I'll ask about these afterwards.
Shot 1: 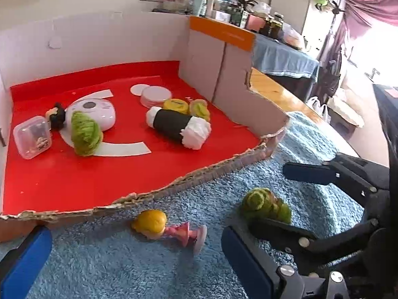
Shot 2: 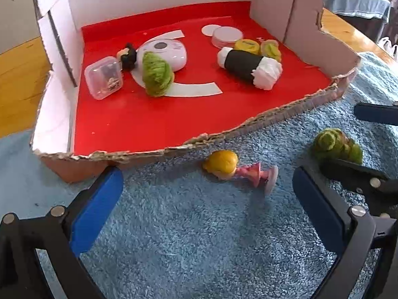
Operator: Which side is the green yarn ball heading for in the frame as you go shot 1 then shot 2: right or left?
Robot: right
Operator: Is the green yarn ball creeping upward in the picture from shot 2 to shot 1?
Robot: no
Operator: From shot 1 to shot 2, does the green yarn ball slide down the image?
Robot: no
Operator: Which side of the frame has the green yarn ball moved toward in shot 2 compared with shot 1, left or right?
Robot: right
